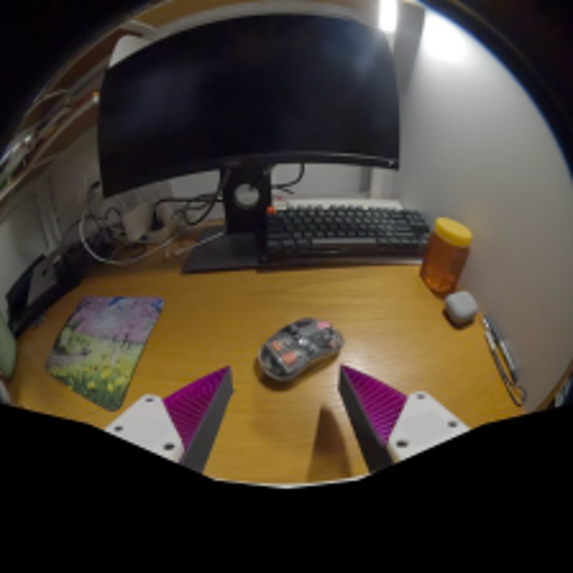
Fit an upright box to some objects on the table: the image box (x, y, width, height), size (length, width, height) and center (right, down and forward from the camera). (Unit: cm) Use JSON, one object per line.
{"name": "transparent computer mouse", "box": [258, 317, 85, 64], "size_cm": [9.1, 5.1, 3.1], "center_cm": [1.4, 7.3, 24.4]}

